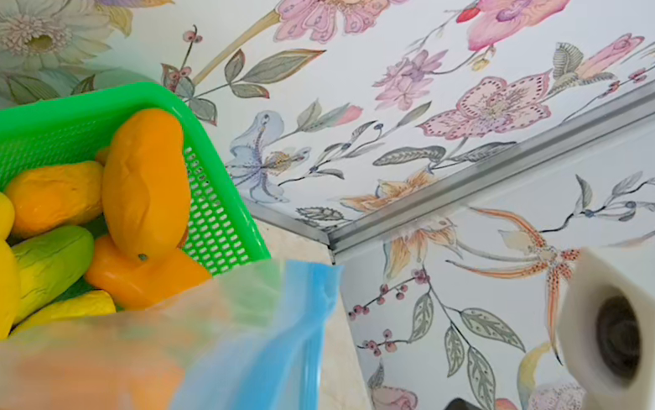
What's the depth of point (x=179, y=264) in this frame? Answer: 48.1 cm
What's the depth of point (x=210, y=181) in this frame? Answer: 54.6 cm
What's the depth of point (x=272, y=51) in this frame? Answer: 55.8 cm
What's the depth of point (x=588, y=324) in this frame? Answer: 15.8 cm
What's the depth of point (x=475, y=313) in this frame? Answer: 91.1 cm
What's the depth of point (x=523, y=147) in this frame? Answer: 90.6 cm
